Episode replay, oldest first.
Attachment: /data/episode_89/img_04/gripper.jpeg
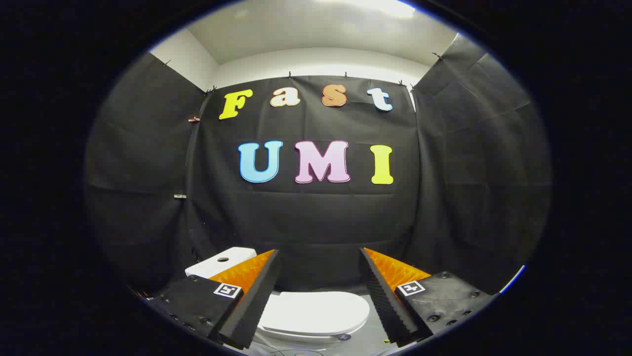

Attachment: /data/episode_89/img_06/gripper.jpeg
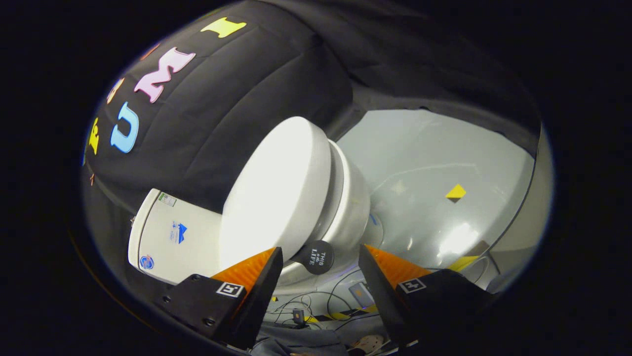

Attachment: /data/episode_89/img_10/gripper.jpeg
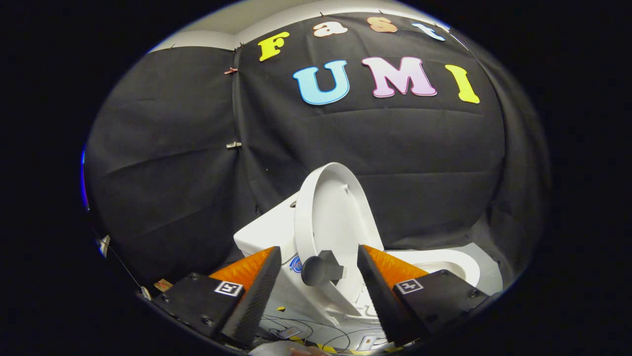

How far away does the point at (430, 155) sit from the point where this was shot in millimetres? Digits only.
623
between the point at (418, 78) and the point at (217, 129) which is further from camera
point at (217, 129)
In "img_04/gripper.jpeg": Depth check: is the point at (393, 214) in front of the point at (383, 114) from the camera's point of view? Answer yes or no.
Yes.
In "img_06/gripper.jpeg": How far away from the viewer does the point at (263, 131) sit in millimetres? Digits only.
703
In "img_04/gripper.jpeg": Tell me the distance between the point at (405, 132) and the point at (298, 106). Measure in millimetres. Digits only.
899
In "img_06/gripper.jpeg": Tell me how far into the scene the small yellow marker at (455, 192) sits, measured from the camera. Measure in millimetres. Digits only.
331
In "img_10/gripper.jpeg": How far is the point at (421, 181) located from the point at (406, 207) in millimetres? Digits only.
177
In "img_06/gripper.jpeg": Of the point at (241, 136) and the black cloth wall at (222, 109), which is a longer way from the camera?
point at (241, 136)
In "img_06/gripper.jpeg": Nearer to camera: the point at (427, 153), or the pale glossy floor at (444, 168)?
pale glossy floor at (444, 168)
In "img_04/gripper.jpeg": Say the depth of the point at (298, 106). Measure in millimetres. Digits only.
1148
